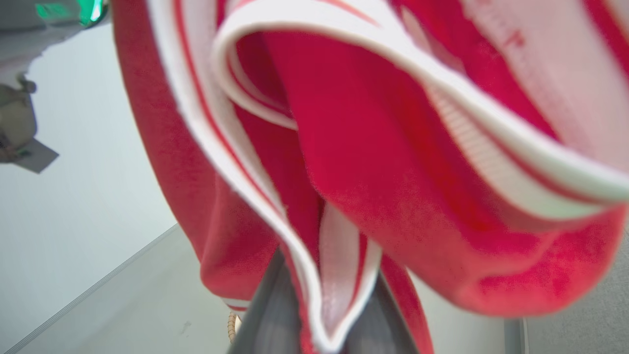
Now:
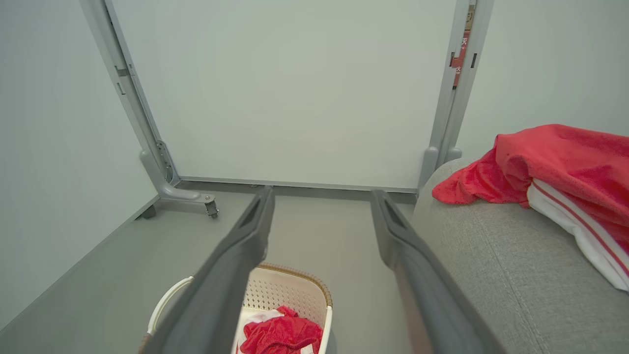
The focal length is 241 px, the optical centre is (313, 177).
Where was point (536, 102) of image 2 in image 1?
out of view
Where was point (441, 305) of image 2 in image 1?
on the gripper
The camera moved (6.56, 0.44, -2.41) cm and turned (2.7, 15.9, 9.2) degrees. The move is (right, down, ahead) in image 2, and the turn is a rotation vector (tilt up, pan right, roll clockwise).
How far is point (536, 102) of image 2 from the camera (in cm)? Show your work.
Match in image 1: out of view, so can't triangulate
Depth ≈ 62.0 cm
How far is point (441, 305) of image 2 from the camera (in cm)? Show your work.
Match in image 1: it moves with the camera, so can't triangulate
Depth ≈ 6.1 cm
